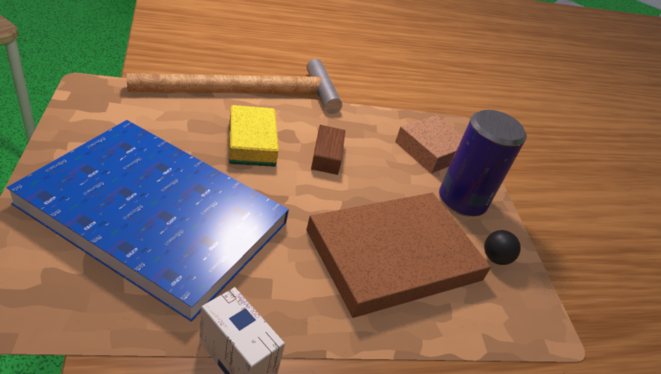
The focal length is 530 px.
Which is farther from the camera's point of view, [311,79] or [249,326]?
[311,79]

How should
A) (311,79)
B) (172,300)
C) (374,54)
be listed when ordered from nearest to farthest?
1. (172,300)
2. (311,79)
3. (374,54)

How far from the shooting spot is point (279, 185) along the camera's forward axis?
639mm

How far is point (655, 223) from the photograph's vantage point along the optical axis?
0.731 m

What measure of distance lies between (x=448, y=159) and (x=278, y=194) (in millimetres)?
244

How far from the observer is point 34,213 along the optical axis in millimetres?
529

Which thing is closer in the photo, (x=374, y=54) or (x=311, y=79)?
(x=311, y=79)

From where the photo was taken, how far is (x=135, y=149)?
1.974ft

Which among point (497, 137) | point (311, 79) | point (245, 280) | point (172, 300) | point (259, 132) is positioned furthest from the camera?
point (311, 79)

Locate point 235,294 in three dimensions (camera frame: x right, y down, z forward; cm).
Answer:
(-8.0, 9.1, 44.6)

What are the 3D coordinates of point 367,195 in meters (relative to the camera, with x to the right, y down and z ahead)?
(0.046, 0.011, 0.656)

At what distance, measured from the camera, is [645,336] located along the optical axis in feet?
1.887

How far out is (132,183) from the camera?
22.14 inches

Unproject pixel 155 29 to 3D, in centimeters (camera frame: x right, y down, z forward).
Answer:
(-28.4, -25.6, 85.9)

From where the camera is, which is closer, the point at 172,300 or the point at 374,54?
the point at 172,300

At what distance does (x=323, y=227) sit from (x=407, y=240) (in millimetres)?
93

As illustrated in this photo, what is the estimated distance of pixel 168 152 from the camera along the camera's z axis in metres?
0.610

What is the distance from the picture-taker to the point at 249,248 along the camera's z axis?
1.732ft

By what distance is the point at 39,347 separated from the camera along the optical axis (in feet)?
1.434

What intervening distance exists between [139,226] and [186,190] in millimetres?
68

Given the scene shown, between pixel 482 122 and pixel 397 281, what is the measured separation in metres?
0.210

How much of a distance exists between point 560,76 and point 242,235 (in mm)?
769

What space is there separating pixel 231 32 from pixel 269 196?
403mm
